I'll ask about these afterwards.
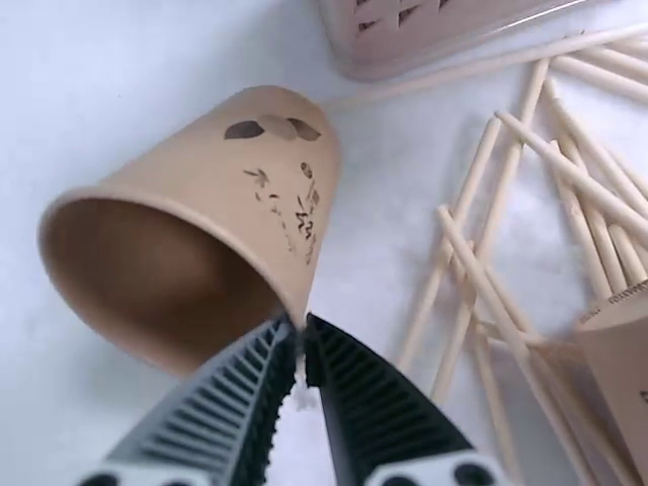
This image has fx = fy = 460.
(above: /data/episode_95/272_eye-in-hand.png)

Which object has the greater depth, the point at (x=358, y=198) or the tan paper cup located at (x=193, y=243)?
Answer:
the point at (x=358, y=198)
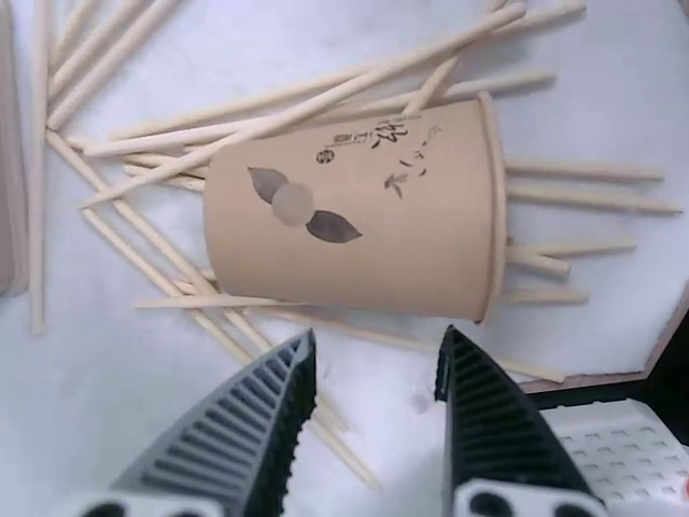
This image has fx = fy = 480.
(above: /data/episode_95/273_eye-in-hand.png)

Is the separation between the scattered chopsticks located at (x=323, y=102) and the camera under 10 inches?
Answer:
yep
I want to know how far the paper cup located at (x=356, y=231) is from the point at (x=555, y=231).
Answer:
about 4.3 inches
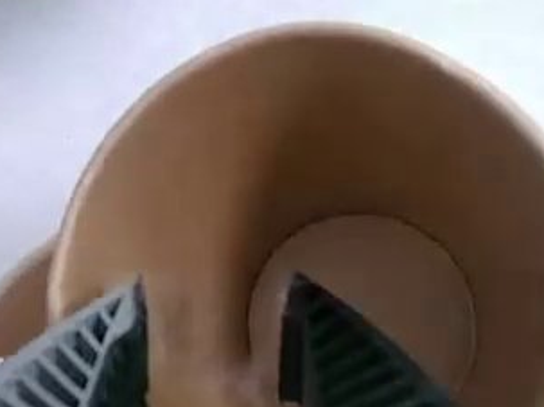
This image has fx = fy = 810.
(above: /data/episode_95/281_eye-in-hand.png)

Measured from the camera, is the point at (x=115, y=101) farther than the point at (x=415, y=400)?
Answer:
yep
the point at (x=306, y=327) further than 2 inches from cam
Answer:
yep
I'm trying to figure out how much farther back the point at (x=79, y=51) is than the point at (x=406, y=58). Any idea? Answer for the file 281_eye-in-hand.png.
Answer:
about 7.6 inches
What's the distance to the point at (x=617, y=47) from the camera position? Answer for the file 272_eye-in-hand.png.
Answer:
about 7.4 inches
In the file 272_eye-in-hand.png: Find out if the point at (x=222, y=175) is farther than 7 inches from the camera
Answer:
nope
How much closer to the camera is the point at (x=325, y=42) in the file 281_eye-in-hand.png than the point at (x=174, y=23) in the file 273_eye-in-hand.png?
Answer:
2.0 inches
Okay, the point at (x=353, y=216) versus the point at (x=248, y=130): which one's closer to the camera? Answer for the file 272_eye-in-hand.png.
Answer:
the point at (x=248, y=130)
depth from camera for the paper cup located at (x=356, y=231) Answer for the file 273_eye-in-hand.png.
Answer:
about 5.4 inches
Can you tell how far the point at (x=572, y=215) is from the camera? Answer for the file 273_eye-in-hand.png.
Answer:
about 8.0 inches
